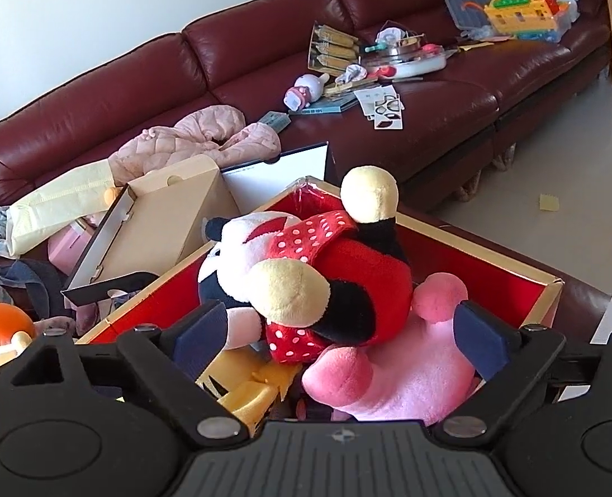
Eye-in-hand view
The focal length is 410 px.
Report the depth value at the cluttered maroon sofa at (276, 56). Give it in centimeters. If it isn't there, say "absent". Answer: 150.7
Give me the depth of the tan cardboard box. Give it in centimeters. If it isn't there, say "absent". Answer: 74.2
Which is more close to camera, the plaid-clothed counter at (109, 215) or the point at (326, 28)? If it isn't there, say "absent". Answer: absent
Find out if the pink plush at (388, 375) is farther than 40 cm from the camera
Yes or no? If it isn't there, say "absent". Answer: No.
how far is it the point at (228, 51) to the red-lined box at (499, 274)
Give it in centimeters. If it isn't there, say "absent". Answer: 144.1
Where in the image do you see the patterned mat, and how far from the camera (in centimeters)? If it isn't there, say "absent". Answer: absent
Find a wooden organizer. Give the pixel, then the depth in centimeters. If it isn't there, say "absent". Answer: absent
